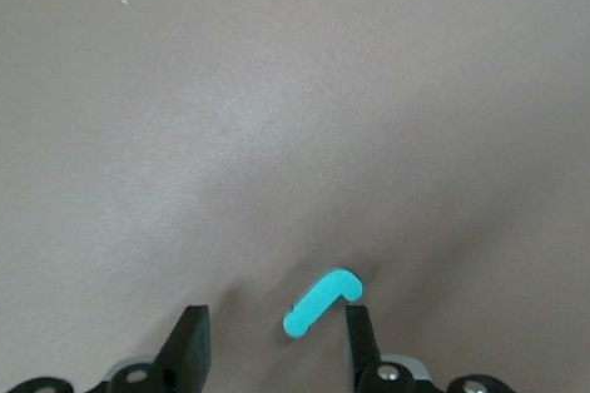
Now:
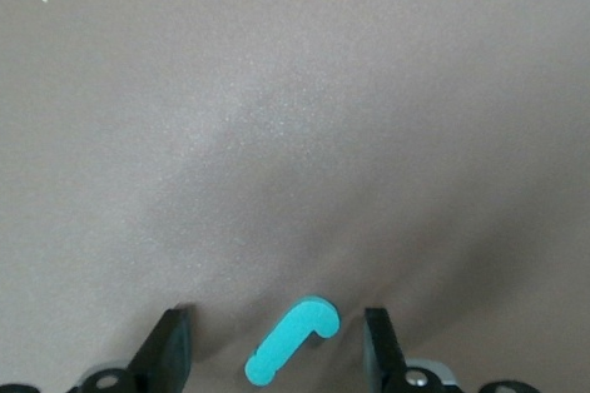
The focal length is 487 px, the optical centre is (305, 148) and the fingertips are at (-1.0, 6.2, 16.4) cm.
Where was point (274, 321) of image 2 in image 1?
[306, 287]
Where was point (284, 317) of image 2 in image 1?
[316, 284]
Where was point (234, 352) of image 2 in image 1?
[274, 311]
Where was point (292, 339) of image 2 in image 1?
[323, 301]
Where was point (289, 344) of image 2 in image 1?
[321, 305]
